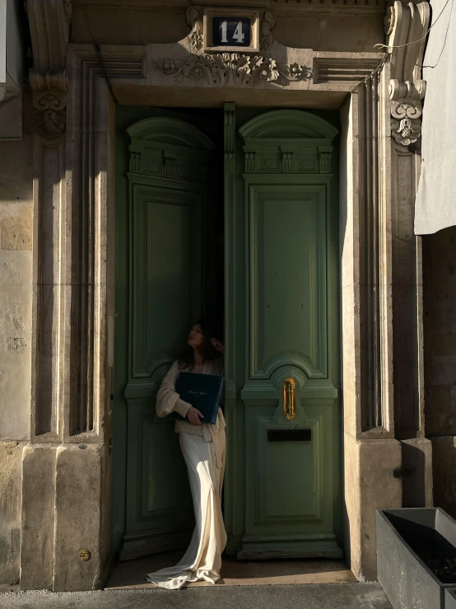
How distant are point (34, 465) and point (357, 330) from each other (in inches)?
109

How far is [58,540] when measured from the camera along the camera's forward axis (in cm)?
457

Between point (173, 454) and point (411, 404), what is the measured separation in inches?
85.0

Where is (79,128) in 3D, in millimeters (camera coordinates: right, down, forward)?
(-1202, -1418, 4801)

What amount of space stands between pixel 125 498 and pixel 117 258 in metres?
2.11

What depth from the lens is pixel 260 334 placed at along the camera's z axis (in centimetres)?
530

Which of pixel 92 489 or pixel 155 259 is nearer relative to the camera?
pixel 92 489

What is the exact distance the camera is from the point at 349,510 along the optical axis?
5027mm

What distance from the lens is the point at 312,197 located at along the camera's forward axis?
5363 mm

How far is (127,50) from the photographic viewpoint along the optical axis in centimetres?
479

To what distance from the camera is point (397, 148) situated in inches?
194

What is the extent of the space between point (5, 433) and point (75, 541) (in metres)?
1.01

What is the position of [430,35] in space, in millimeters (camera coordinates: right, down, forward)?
(1637, -2172, 4789)

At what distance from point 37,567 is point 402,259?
3.80 meters

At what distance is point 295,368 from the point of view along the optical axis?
527 centimetres

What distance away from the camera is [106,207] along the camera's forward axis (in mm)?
4805

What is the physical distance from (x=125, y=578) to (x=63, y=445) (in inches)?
48.2

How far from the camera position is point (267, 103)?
524 cm

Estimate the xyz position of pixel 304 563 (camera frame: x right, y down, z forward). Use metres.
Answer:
(0.66, 2.23, 5.12)
